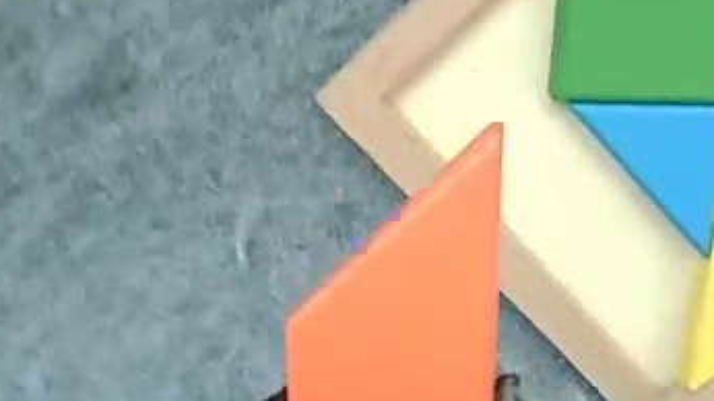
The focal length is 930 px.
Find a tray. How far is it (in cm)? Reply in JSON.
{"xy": [378, 120], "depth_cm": 19.7}
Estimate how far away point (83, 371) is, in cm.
23.1
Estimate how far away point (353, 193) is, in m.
0.212
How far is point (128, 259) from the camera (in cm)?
22.0
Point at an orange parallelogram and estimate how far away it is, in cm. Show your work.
Pixel: (399, 379)
Opposite edges: (284, 380), (495, 384)
Apparent size = √((495 − 284)² + (384 − 380)²) = 211 px
Real size ≈ 2.9 cm
Distance from the camera = focal length × real size ÷ apparent size = 930 × 2.9 ÷ 211 = 12.8 cm
